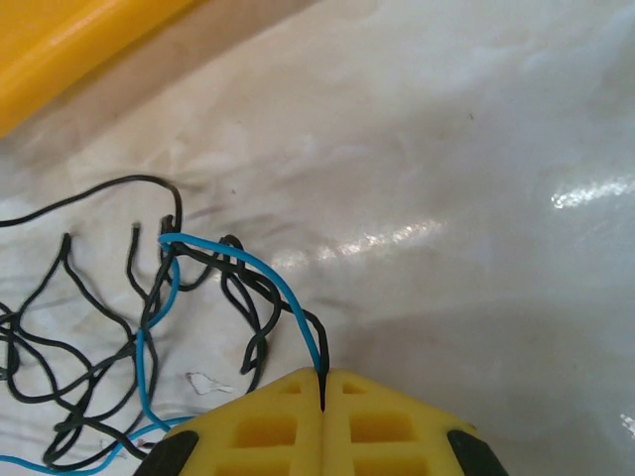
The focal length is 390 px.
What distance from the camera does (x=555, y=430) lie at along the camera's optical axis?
3.34 inches

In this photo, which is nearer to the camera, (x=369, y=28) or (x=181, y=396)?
(x=369, y=28)

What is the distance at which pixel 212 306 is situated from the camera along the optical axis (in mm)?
115

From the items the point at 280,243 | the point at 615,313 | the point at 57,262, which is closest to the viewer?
the point at 615,313

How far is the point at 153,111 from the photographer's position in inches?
4.59

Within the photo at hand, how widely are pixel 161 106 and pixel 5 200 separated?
0.265 feet

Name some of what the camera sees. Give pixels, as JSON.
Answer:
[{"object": "black wires", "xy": [157, 284]}, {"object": "blue wire", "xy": [262, 264]}]

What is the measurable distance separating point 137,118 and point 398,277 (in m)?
0.091

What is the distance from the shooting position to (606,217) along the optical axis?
0.256 ft

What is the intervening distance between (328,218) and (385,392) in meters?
0.043

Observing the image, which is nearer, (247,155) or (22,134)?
(247,155)

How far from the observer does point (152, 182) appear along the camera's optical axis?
119 mm

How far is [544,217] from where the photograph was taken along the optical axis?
82 millimetres

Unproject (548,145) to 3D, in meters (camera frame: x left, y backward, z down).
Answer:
(-0.048, -0.081, -0.020)

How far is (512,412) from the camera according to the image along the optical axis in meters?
0.088

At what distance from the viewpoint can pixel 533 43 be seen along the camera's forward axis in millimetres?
80

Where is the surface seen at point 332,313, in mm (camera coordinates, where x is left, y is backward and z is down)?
(-4, -101, 19)
